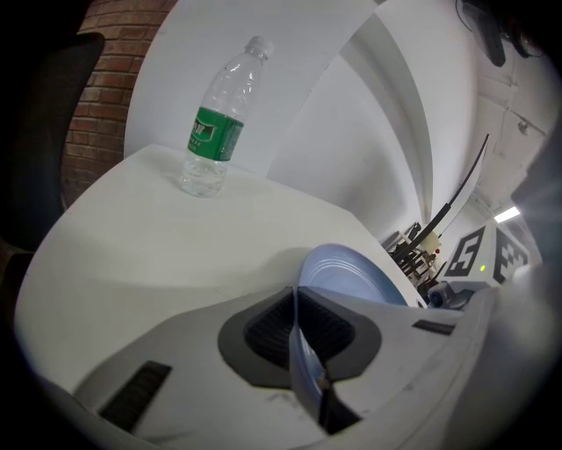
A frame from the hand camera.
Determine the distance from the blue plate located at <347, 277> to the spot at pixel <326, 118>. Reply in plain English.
The 3D distance between the blue plate located at <347, 277> and the spot at pixel <326, 118> comes to 0.639 meters.
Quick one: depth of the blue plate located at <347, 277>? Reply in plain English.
The camera depth at the blue plate located at <347, 277> is 0.198 meters.
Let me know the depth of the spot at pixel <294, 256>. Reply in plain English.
The spot at pixel <294, 256> is at a depth of 0.201 meters.
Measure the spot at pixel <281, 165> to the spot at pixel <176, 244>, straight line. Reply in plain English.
The 3D distance between the spot at pixel <281, 165> and the spot at pixel <176, 244> comes to 0.564 meters.
